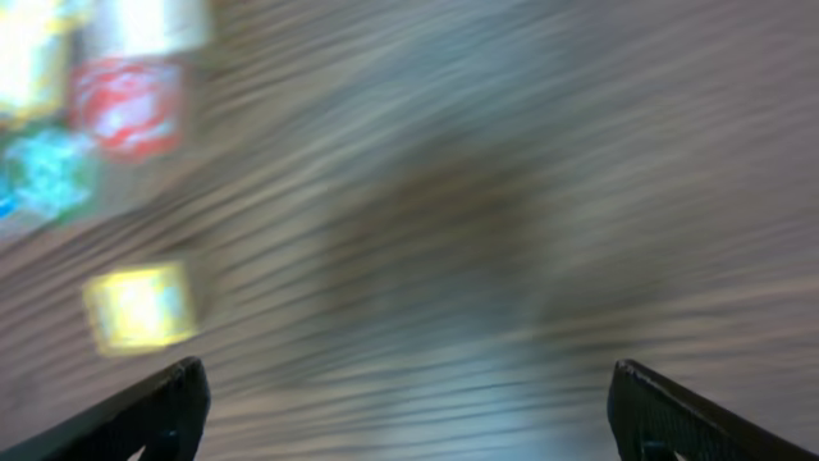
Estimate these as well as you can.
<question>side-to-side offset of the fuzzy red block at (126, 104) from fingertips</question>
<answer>3.7 in left, approximately.</answer>
